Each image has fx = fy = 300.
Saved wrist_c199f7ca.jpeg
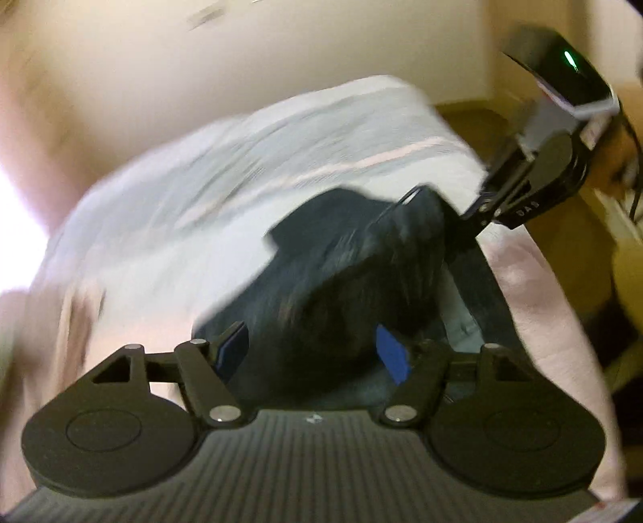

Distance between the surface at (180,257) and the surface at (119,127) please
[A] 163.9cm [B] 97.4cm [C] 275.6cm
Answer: A
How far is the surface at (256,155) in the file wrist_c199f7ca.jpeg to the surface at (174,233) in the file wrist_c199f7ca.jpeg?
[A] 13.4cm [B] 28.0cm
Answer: B
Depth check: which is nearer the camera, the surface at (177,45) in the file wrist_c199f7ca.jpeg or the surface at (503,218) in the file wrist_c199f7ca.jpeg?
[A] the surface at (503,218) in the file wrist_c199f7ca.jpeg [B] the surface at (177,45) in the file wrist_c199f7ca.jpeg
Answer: A
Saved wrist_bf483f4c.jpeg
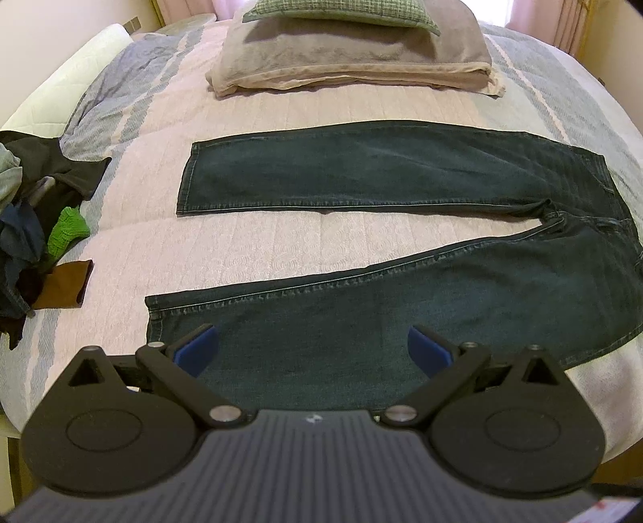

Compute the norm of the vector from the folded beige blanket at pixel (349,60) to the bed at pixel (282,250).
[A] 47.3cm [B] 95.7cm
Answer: A
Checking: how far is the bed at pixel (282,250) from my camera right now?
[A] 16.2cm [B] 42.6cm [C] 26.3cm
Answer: B
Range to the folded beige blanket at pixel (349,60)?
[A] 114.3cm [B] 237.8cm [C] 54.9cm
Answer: C
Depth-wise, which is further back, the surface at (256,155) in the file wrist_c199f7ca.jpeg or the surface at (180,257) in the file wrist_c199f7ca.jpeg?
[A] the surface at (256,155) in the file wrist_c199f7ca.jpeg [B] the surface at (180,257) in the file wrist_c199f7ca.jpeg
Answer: A
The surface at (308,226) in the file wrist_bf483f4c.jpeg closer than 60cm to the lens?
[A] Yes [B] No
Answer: A
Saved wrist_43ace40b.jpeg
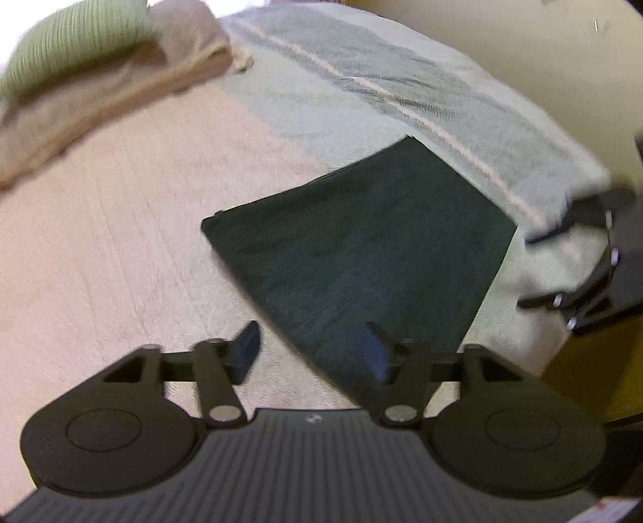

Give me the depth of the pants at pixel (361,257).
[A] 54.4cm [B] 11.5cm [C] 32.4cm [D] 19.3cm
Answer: C
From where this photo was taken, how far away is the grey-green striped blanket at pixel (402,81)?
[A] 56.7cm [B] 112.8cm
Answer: A
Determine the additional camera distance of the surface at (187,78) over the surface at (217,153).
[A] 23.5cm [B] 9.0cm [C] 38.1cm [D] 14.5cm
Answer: B
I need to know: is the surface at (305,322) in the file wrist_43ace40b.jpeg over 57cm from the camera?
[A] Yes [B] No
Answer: B
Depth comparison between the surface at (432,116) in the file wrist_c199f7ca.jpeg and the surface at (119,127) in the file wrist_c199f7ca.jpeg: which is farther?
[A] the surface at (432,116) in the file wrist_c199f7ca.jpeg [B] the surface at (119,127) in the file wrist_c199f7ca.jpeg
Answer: B
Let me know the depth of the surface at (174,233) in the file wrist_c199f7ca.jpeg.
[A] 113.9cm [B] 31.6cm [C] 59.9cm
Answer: C
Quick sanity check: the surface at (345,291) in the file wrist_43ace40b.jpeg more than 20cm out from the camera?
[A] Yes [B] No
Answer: A
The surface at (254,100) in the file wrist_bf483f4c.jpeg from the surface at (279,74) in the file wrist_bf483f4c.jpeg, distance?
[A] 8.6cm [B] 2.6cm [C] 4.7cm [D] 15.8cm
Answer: A
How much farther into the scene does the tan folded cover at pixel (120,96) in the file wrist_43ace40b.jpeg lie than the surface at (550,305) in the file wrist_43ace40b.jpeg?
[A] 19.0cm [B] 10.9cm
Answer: A
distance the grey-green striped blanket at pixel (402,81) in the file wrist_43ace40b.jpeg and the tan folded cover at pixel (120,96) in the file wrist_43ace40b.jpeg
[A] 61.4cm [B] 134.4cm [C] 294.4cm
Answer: A
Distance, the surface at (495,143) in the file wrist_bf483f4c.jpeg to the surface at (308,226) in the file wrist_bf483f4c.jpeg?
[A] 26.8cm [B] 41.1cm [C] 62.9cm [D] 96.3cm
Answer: B
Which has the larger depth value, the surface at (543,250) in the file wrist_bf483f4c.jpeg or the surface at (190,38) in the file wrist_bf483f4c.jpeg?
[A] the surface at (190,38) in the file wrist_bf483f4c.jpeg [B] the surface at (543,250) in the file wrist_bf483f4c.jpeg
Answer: A
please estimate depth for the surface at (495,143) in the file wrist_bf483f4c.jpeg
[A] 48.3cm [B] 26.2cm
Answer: A
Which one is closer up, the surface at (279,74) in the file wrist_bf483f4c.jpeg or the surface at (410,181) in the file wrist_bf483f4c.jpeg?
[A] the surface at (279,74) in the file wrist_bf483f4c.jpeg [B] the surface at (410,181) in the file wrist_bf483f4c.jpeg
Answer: B
